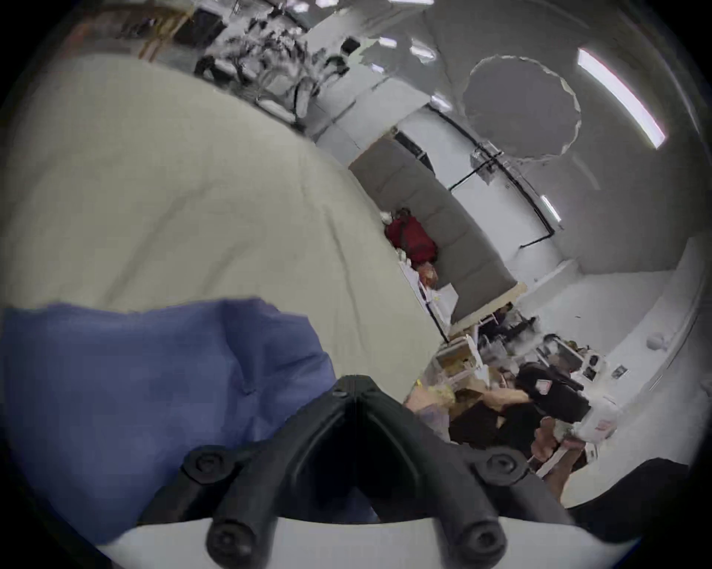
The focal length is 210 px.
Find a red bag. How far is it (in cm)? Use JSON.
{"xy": [406, 234], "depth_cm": 85.8}
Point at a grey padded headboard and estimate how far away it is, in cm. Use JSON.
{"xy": [389, 172], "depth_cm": 105.0}
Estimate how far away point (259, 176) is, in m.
0.34
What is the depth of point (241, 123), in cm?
41.6
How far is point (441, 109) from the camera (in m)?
5.57
